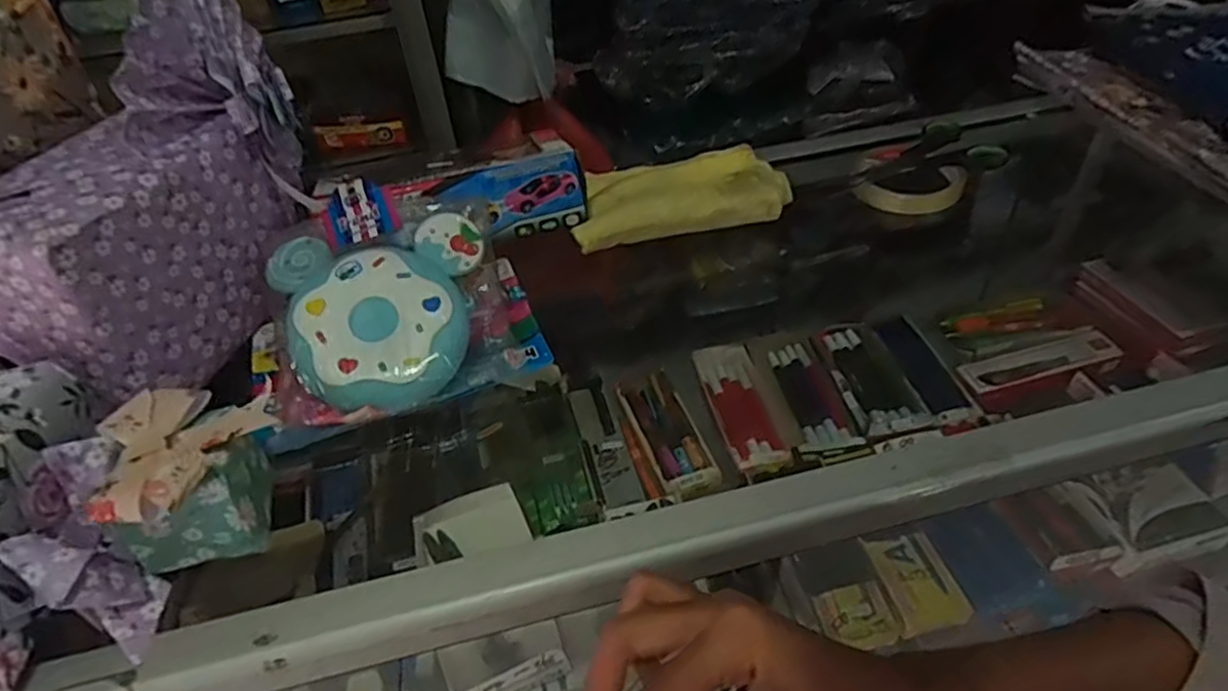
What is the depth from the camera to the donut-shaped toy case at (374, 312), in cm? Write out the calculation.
Opposite edges: (266, 265), (477, 265)
Real span across the line of sight ~ 13.4 cm
Apparent span = 477 - 266 = 211 px
Focal length ~ 690 px
Depth = focal length * real span / apparent span = 690 * 13.4 / 211 = 43.8 cm
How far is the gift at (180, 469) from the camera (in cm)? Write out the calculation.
Opposite edges: (85, 504), (271, 503)
Real span across the line of sight ~ 9.4 cm
Apparent span = sqrt((271 - 85)**2 + (504 - 503)**2) = 186 px
Depth = focal length * real span / apparent span = 690 * 9.4 / 186 = 34.9 cm
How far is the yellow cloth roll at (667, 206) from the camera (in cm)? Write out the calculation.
Opposite edges: (570, 231), (792, 192)
Real span across the line of sight ~ 17.7 cm
Apparent span = sqrt((792 - 570)**2 + (231 - 192)**2) = 225 px
Depth = focal length * real span / apparent span = 690 * 17.7 / 225 = 54.3 cm
